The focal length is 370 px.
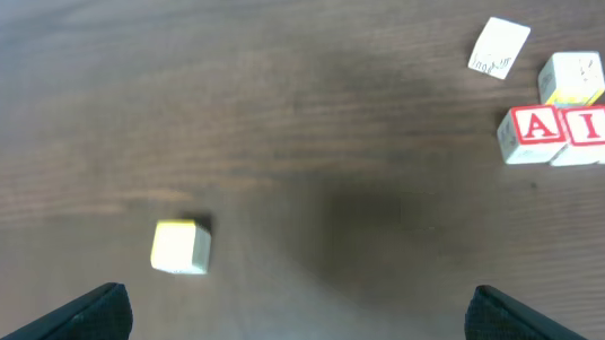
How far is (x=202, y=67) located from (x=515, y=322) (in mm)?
341

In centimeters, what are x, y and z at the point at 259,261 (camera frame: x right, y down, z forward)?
(-3.2, 6.8, 27.0)

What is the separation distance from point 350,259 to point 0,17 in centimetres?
51.3

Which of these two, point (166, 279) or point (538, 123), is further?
point (166, 279)

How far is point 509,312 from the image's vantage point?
0.078 metres

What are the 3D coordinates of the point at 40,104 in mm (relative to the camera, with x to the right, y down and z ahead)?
(-272, -68, 373)

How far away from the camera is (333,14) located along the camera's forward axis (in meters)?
0.356

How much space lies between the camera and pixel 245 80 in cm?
34.1

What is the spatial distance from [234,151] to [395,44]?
0.172 metres

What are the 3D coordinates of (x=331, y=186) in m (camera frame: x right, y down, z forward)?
(0.022, 0.013, 0.285)

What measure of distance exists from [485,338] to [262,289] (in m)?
0.195

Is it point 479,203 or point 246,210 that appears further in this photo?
point 246,210

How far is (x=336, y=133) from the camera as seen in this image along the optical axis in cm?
30.3

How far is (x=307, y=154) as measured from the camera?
0.300m

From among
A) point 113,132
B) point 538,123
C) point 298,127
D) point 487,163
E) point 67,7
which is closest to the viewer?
point 538,123

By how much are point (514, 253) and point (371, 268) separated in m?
0.095

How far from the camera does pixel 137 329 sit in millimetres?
264

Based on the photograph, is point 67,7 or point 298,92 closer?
point 298,92

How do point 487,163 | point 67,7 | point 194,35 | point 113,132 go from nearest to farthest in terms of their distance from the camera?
point 487,163 < point 113,132 < point 194,35 < point 67,7

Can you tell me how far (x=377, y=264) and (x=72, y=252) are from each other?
24.6 cm

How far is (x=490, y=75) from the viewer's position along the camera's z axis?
0.302 metres

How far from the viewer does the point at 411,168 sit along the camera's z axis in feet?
0.922

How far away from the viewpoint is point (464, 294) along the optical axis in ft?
0.790
